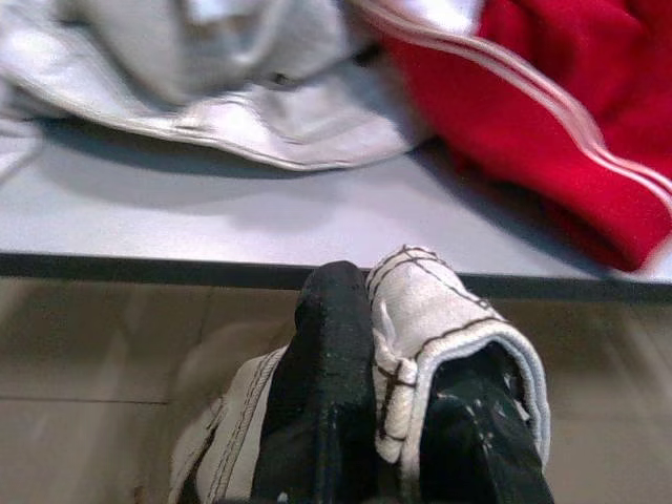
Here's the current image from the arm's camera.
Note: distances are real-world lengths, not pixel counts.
| spatial distance the point at 127,347 to the point at 340,106 | 32.0 in. |
| camera range to the point at 127,347 | 34.1 in. |
| distance from the point at 106,69 to the point at 194,83 | 1.7 in. |
| direct distance the point at 489,119–the point at 627,45 | 3.0 in. |
